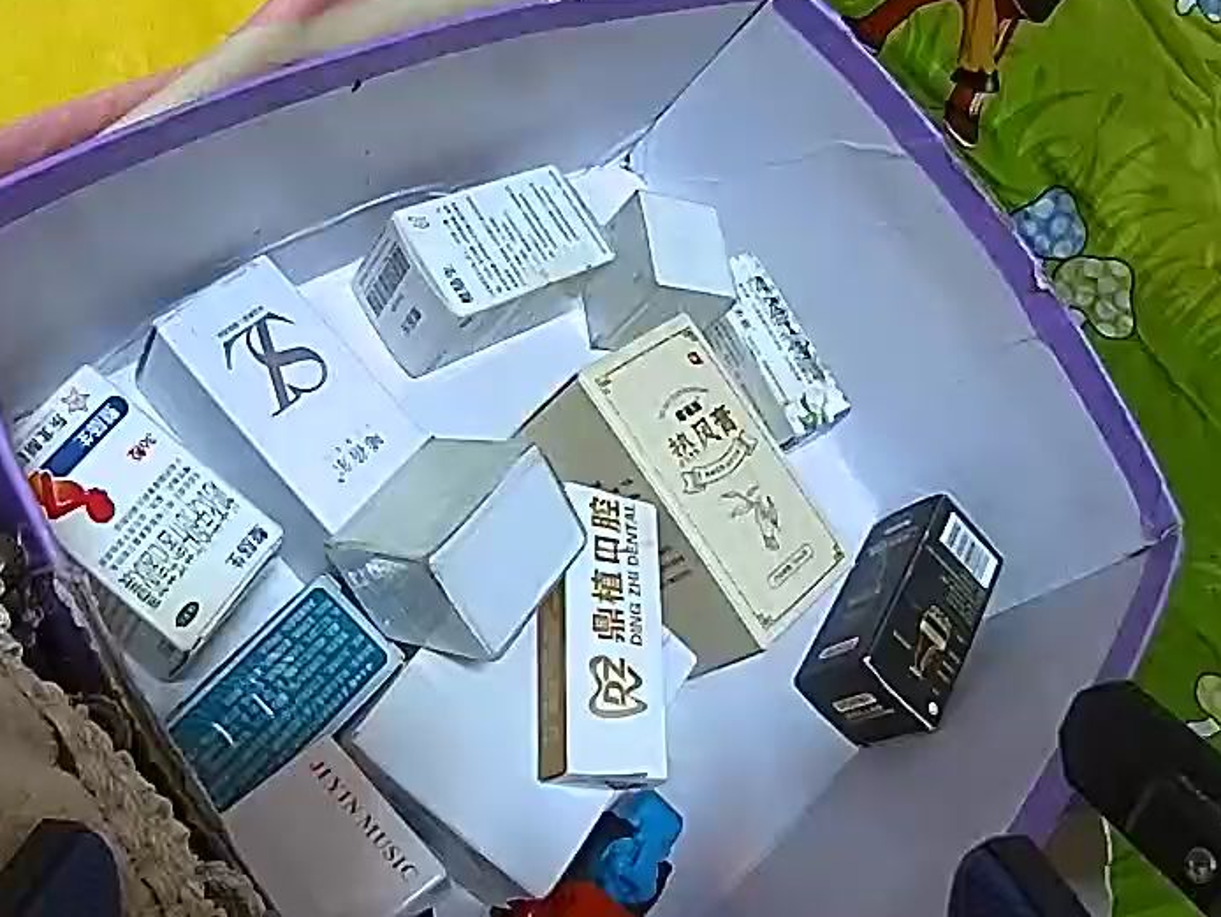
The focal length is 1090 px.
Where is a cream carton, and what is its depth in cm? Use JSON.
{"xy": [701, 484], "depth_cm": 30.5}
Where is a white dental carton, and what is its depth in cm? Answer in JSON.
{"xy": [613, 634], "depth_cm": 27.6}
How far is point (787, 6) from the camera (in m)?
0.326
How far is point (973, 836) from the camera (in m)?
0.258
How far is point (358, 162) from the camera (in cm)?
27.5
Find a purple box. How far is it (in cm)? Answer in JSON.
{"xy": [903, 141], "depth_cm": 33.4}
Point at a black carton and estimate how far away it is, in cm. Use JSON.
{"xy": [903, 616], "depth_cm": 34.1}
